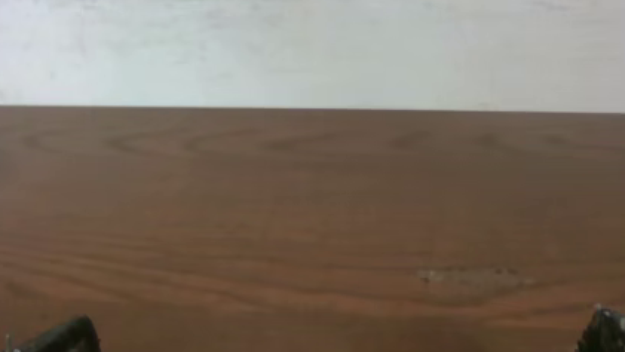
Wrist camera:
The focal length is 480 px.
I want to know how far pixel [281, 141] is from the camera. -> 541 mm.
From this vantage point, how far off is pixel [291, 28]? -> 571 mm.
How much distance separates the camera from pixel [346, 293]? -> 335 mm.
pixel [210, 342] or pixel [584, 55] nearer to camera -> Pixel [210, 342].
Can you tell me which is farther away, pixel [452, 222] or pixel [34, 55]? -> Pixel [34, 55].
